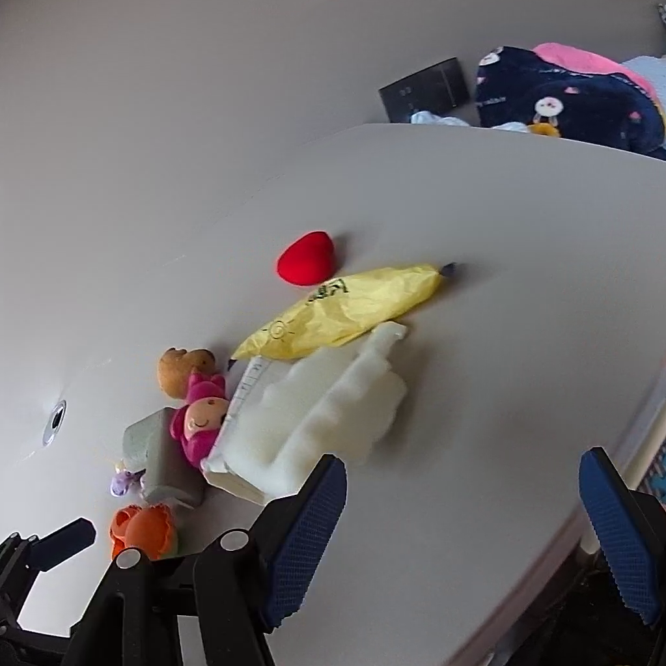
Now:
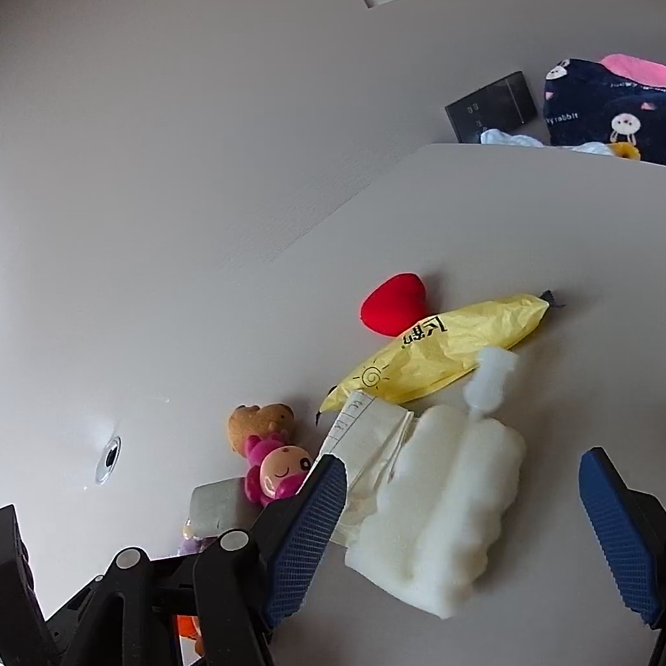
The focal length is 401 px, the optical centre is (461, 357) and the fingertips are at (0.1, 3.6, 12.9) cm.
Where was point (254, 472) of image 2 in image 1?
[180, 414]
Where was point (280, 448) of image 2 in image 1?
[206, 398]
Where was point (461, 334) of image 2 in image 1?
[360, 297]
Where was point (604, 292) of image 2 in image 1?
[502, 266]
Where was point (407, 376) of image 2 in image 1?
[311, 332]
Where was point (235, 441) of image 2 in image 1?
[163, 383]
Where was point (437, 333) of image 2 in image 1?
[339, 294]
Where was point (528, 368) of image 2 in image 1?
[418, 333]
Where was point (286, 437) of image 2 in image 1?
[211, 388]
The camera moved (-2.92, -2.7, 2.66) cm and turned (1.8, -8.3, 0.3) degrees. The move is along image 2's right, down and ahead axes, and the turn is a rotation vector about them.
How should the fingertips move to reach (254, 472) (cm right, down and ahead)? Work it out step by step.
In image 1: (180, 414)
Lens distortion: too large to triangulate
Depth by eye ≈ 17.9 cm
Right of the camera ≈ -10.6 cm
Down from the camera ≈ 5.9 cm
Offset = (right, down, depth) - fingertips = (-10.6, 5.9, 17.9) - (0.1, 3.6, 12.9) = (-10.7, 2.3, 5.0) cm
Would the fingertips close on that exact spot? no
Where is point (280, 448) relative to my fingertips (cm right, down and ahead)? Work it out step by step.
In image 1: (206, 398)
Lens distortion: too large to triangulate
Depth by eye ≈ 18.4 cm
Right of the camera ≈ -9.1 cm
Down from the camera ≈ 4.6 cm
Offset = (right, down, depth) - fingertips = (-9.1, 4.6, 18.4) - (0.1, 3.6, 12.9) = (-9.2, 1.0, 5.5) cm
Would the fingertips close on that exact spot? no
